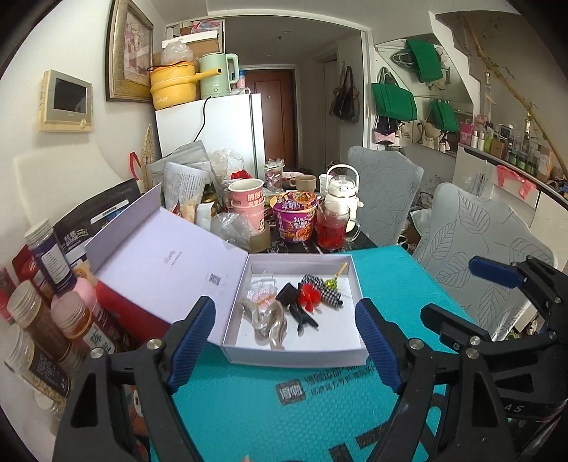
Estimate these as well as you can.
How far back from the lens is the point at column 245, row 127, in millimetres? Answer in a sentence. The point at column 245, row 127 lies at roughly 923 mm from the camera.
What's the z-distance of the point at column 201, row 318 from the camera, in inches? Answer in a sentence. The point at column 201, row 318 appears at a camera distance of 3.7 in.
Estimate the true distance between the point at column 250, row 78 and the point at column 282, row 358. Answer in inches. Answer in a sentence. Measured point to point, the point at column 250, row 78 and the point at column 282, row 358 are 157.9 in apart.
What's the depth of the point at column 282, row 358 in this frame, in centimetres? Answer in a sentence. Relative to the camera, the point at column 282, row 358 sits at a depth of 28.7 cm.
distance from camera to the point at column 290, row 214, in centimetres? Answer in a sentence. From the lens, the point at column 290, row 214 is about 55.7 cm away.
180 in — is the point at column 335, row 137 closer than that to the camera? Yes.
